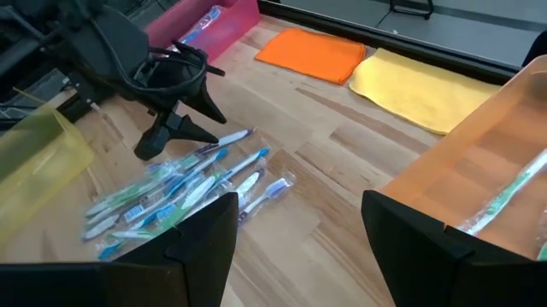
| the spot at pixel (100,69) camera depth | 26.7 centimeters |
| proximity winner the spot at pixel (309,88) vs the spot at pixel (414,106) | the spot at pixel (414,106) |
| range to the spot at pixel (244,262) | 32.7 centimeters |
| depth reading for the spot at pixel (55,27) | 28.3 centimeters |
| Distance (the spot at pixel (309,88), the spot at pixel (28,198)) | 52.3 centimeters |
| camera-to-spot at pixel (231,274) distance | 32.3 centimeters |
